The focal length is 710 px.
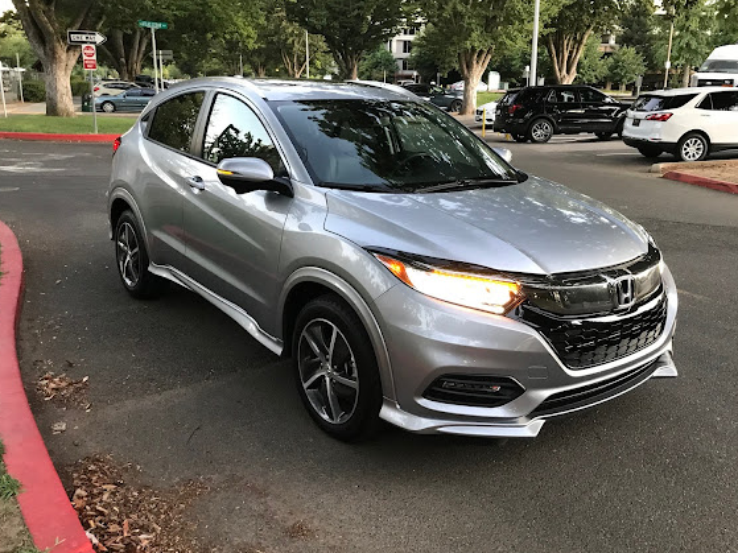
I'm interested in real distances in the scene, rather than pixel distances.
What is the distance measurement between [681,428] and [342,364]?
1858mm

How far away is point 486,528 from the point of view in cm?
298

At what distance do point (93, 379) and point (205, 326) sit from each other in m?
1.04

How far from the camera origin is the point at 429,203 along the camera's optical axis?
3598 millimetres

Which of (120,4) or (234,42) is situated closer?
(120,4)

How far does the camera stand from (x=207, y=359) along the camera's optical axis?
15.4ft

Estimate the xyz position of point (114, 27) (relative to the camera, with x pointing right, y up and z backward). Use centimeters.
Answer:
(-1206, 1181, -3386)

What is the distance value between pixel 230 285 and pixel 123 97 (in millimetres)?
36133

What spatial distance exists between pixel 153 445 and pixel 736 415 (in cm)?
313

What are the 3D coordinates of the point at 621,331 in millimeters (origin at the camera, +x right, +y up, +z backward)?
(1161, -255, -3261)

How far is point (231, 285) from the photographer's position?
4285 millimetres

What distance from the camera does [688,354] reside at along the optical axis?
4740 mm

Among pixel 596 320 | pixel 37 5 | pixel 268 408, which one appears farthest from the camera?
pixel 37 5

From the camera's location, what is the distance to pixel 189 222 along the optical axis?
4.67 m

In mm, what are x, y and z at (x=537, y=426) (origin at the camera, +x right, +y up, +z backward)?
(743, -662, -3125)

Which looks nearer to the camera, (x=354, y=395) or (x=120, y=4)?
(x=354, y=395)

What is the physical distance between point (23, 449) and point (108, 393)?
3.04ft

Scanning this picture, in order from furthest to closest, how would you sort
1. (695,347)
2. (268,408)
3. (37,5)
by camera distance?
(37,5)
(695,347)
(268,408)

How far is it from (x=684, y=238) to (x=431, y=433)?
6.37 m

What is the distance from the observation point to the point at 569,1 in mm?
33007

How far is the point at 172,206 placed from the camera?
4.89m

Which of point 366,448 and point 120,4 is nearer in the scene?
point 366,448

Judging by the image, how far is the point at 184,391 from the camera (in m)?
4.24
